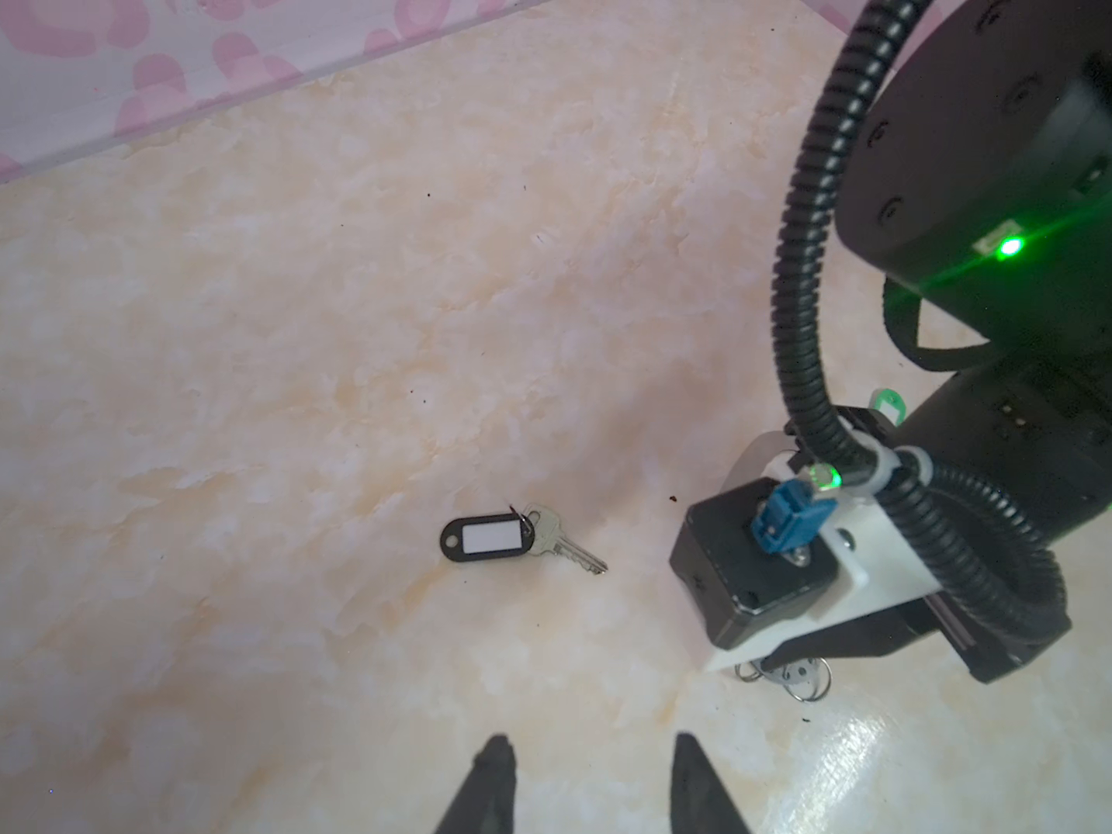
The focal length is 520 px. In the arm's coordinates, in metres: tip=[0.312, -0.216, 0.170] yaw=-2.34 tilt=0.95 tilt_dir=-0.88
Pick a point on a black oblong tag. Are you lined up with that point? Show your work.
Black oblong tag: pixel (497, 534)
Where the gripper would land if lowered vertically: (528, 758)
Offset right in the image ≈ -0.021 m
Offset up in the image ≈ 0.098 m
Image right, in the arm's axes = (cos(yaw), sin(yaw)) = (cos(-2.34), sin(-2.34)) = (-0.696, -0.718)
Image up, in the arm's axes = (-sin(yaw), cos(yaw)) = (0.718, -0.696)
Move = offset right × image right + offset up × image up = -0.021 × (-0.696, -0.718) + 0.098 × (0.718, -0.696) = (0.085, -0.053) m
Goal = tip + move = (0.312, -0.216) + (0.085, -0.053) = (0.397, -0.269) m
Distance to move = √(0.085² + (-0.053)²) = 0.100 m
Lined up (within 0.02 m)? 0.100 ≥ 0.02, so no
